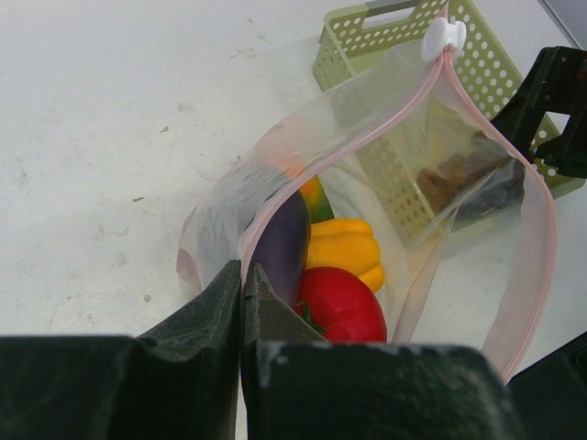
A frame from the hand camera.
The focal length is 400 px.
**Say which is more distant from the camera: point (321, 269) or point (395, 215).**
point (395, 215)

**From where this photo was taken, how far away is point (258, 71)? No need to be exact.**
52 centimetres

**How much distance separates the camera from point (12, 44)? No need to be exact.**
45 centimetres

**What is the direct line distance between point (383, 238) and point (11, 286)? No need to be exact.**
40 centimetres

